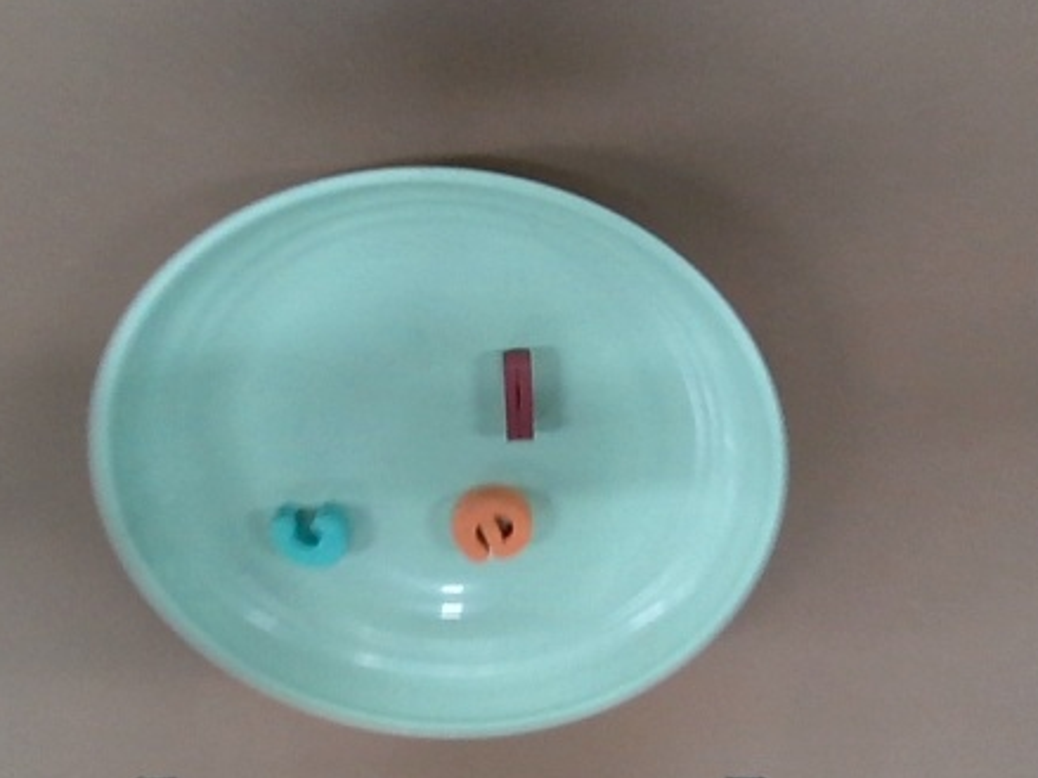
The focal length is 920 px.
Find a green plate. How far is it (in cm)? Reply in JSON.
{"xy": [294, 325], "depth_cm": 25.7}
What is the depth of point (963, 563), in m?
0.309
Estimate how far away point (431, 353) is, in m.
0.263
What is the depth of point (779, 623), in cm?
32.4
